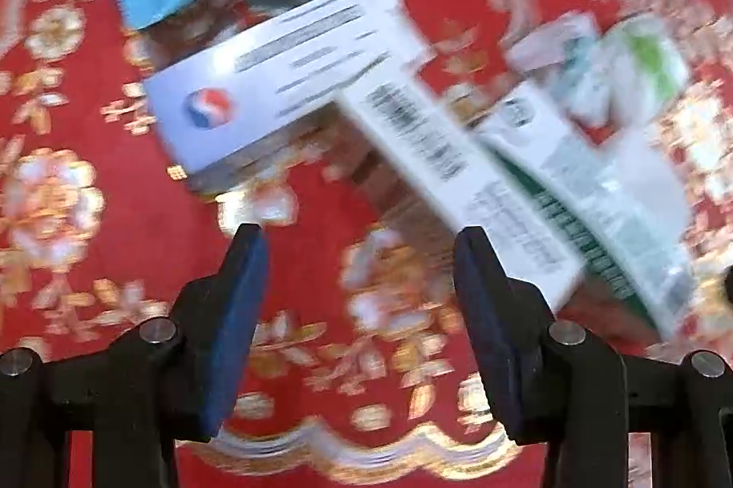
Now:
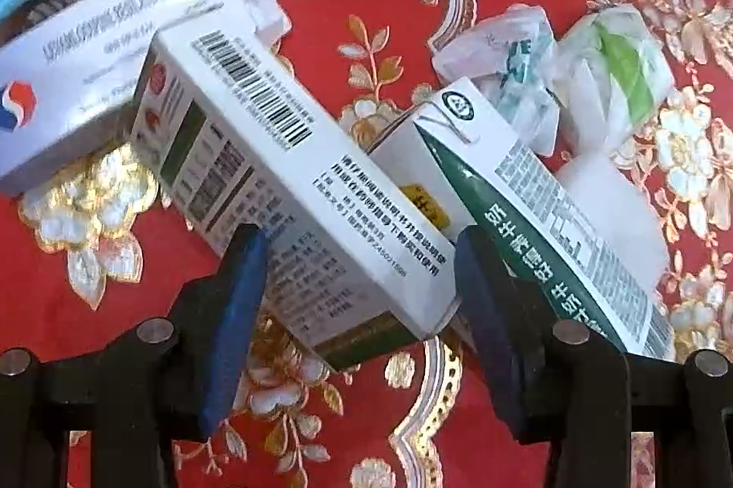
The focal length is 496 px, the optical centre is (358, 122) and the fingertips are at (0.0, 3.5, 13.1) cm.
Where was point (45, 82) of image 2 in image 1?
[239, 90]
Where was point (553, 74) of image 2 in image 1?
[599, 65]
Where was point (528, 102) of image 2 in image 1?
[584, 82]
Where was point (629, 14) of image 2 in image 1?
[651, 21]
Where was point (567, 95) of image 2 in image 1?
[611, 80]
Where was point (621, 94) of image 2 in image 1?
[648, 84]
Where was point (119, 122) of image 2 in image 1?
[311, 123]
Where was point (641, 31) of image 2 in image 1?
[661, 35]
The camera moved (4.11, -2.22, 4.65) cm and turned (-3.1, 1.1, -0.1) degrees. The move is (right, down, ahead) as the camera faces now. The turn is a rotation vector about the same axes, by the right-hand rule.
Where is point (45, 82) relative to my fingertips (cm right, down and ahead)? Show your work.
In image 1: (239, 90)
Lens distortion: too large to triangulate
Depth by eye: about 13.9 cm
Right of the camera: about -10.3 cm
Down from the camera: about -1.3 cm
Offset = (right, down, depth) - fingertips = (-10.3, -1.3, 13.9) - (0.0, 3.5, 13.1) = (-10.3, -4.8, 0.8) cm
If I closed now, would that point be between the fingertips? no
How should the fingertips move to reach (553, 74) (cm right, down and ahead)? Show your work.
In image 1: (599, 65)
Lens distortion: too large to triangulate
Depth by eye: about 18.8 cm
Right of the camera: about 7.8 cm
Down from the camera: about -1.9 cm
Offset = (right, down, depth) - fingertips = (7.8, -1.9, 18.8) - (0.0, 3.5, 13.1) = (7.8, -5.4, 5.7) cm
If I closed now, would that point be between the fingertips? no
